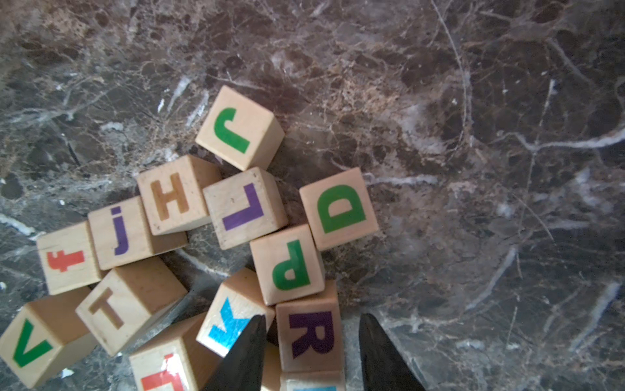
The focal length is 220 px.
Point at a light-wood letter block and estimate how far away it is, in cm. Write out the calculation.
Position in the image: (335, 198)
Edges: (308, 219), (369, 198)
Size in pixels = sqrt((369 - 308)^2 + (219 - 198)^2) = 65 px
Physical size: about 2.9 cm
Depth = focal length * physical size / size in pixels = 220 * 2.9 / 65 = 9.8 cm
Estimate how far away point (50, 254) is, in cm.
11.1
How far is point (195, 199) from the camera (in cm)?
10.6
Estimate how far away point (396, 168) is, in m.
0.13
